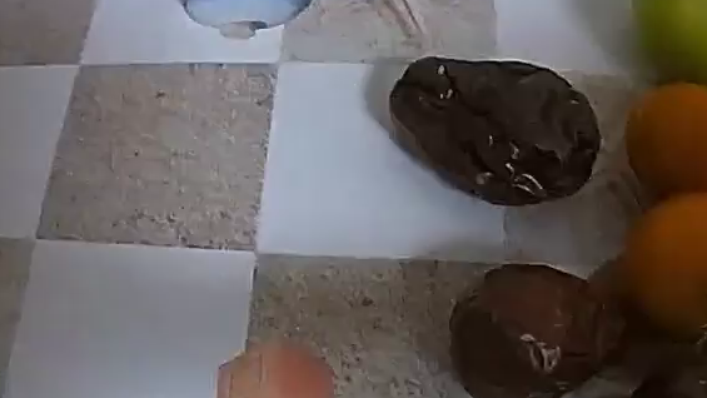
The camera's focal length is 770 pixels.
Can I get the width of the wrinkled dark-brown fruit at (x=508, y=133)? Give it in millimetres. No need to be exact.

Roughly 37 millimetres.

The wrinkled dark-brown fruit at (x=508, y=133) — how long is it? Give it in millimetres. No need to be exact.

Roughly 54 millimetres.

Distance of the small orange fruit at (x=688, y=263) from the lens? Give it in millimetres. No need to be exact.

Roughly 167 millimetres.

